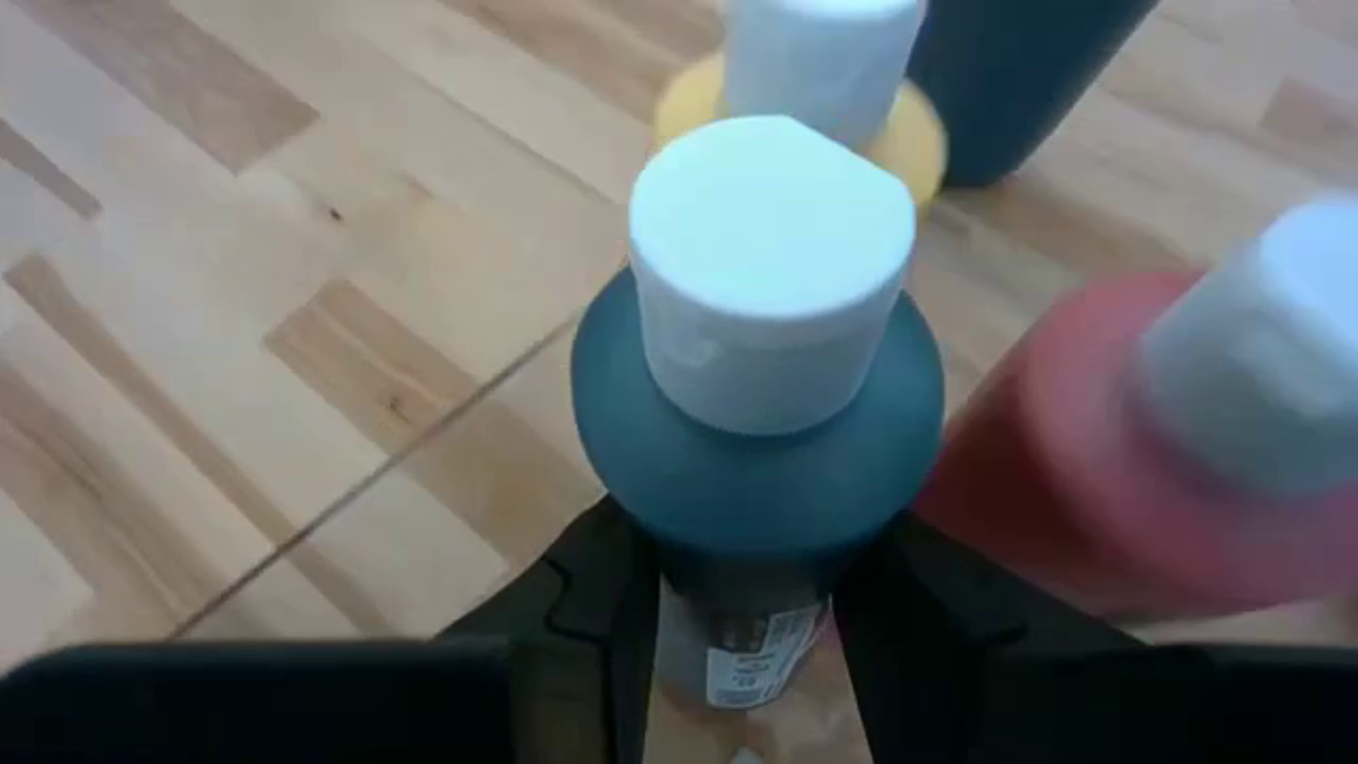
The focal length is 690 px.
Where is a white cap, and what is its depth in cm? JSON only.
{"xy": [771, 223], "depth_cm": 6.2}
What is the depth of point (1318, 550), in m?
0.081
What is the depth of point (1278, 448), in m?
0.074
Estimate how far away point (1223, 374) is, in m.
0.074
